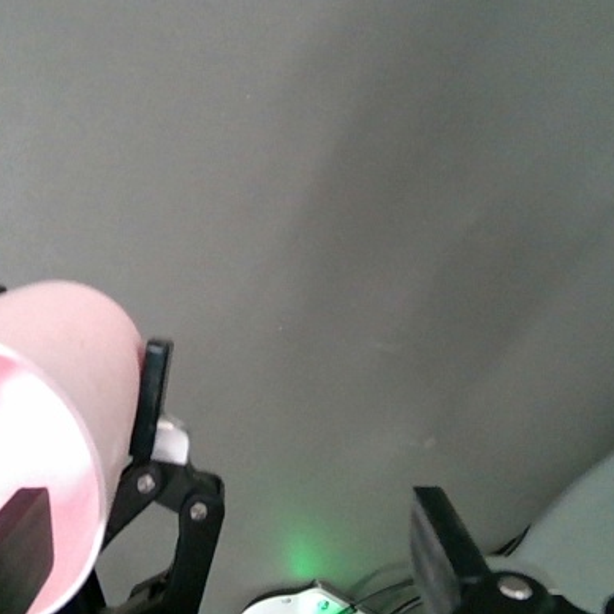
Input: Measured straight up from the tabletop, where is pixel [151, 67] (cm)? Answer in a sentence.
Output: Pixel [151, 67] is 0.0 centimeters above the tabletop.
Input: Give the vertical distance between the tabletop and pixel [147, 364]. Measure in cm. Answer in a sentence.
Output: Measured up from the tabletop, pixel [147, 364] is at 39.8 centimeters.
